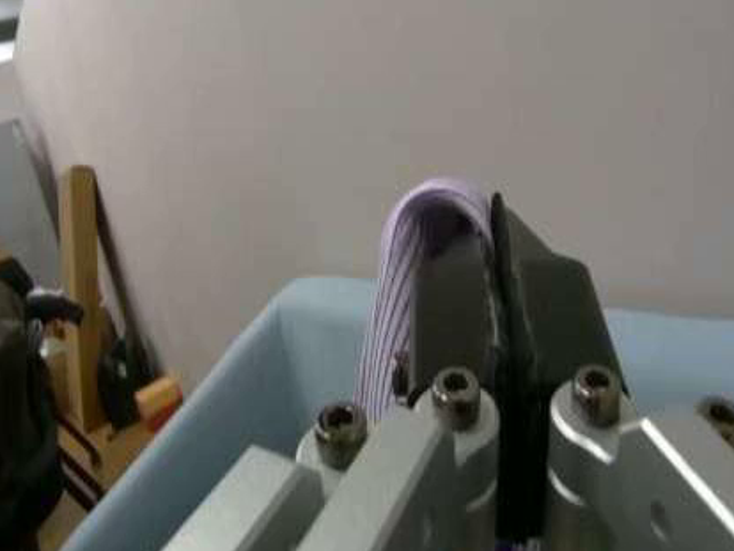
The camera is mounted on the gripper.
(1) Which is further into the scene, the surface at (610, 238) or the surface at (296, 319)? Format: JSON
Solution: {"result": "surface at (296, 319)"}
(2) How far off is the surface at (305, 411) from whoever took this picture? [centimetres] Roughly is fine. Format: JSON
Solution: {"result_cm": 144}
(3) Need to know the nearer one: the surface at (589, 22) or the surface at (6, 192). Format: JSON
Solution: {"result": "surface at (589, 22)"}
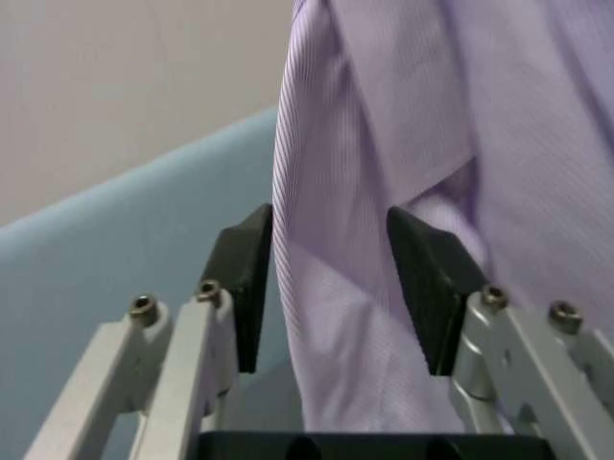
(4) Which is further into the scene, the surface at (55, 240) or the surface at (63, 78)? Format: JSON
Solution: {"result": "surface at (63, 78)"}
(5) How far off is the surface at (138, 140) from whoever took this picture? [centimetres] Roughly is fine. Format: JSON
Solution: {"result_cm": 65}
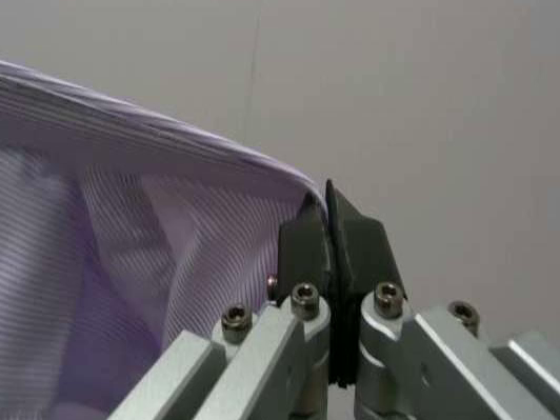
(6) How far off is the surface at (337, 225) from whoever took this picture? [centimetres] Roughly is fine. Format: JSON
Solution: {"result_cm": 12}
